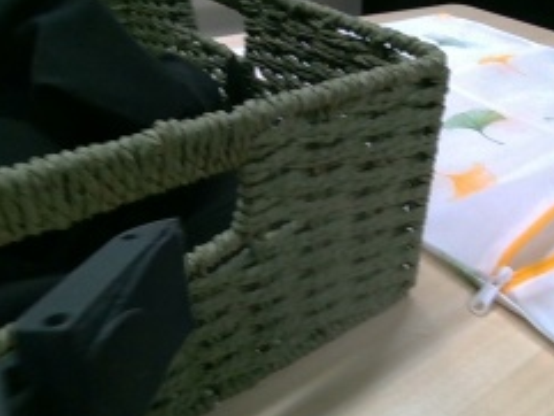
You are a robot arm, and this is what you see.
Looking at this photo, what's the depth of the surface at (472, 327)? Use a full sentence. -> The camera is separated from the surface at (472, 327) by 9.0 in.
Could you check which is nearer to the camera, the surface at (465, 265) or the surface at (65, 180)? Use a full sentence. -> Comparing how far the surface at (465, 265) and the surface at (65, 180) are from the camera, the nearer is the surface at (65, 180).
Given the surface at (548, 155) and the surface at (136, 148), return the one farther from the camera. Use a full sentence. -> Between the surface at (548, 155) and the surface at (136, 148), the more distant from the lens is the surface at (548, 155).
i need the depth for the surface at (214, 316)
Use a full sentence. -> By my estimate, the surface at (214, 316) is 6.9 in from the camera.
Camera-to-surface at (327, 384) range? Use a full sentence. -> The surface at (327, 384) lies at roughly 8.2 in from the camera.
What distance separates the surface at (472, 327) from the surface at (327, 384)? Use a full sentence. -> A straight line from the surface at (472, 327) to the surface at (327, 384) would be 3.0 in long.
What's the 3D distance the surface at (465, 265) to the surface at (214, 316)? Use a full sentence. -> Taking depth into account, the surface at (465, 265) and the surface at (214, 316) are 5.8 in apart.
How distant is the surface at (65, 180) from the surface at (136, 148)? Use a full sentence. -> The surface at (65, 180) lies at a distance from the surface at (136, 148) of about 0.7 in.
